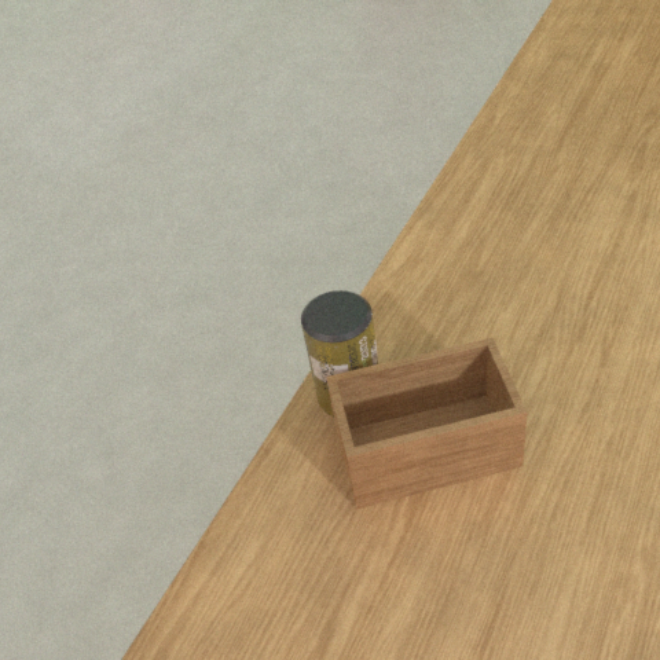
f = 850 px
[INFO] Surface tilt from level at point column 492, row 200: 0 degrees
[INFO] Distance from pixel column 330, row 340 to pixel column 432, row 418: 6 inches
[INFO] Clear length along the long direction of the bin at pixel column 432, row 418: 6 inches
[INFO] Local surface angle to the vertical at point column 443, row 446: 0 degrees
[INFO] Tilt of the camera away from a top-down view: 44 degrees
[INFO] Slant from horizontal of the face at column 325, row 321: 0 degrees
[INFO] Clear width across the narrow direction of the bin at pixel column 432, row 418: 3 inches
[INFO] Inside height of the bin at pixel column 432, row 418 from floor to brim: 3 inches
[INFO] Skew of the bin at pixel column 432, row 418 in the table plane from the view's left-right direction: 11 degrees
